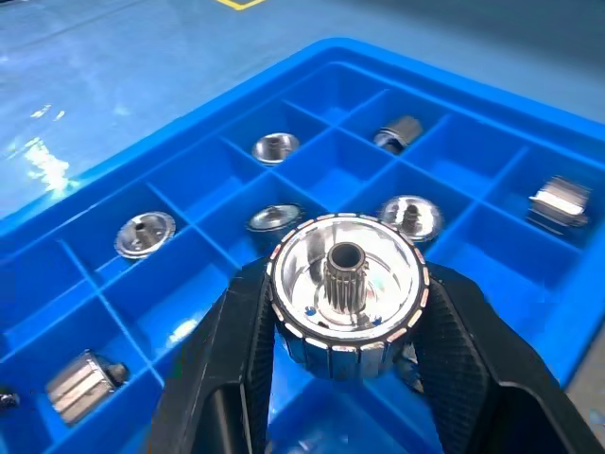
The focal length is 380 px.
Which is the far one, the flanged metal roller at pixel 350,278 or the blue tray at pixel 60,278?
The blue tray.
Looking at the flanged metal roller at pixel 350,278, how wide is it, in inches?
1.3 in.
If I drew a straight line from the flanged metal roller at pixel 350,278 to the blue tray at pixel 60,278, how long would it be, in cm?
18.0 cm.
